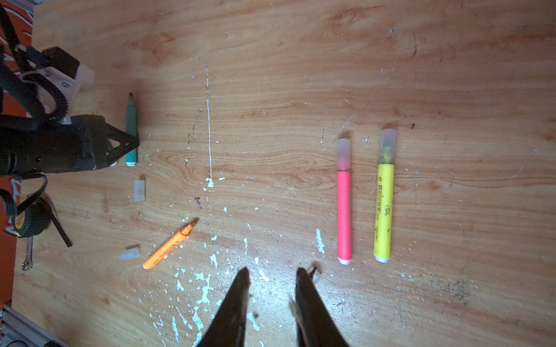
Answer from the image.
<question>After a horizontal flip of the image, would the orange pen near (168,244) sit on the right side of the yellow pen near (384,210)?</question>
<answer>yes</answer>
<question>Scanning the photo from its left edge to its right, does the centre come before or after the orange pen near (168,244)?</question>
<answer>after</answer>
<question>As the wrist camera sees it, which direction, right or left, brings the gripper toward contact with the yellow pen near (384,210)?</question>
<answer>right</answer>
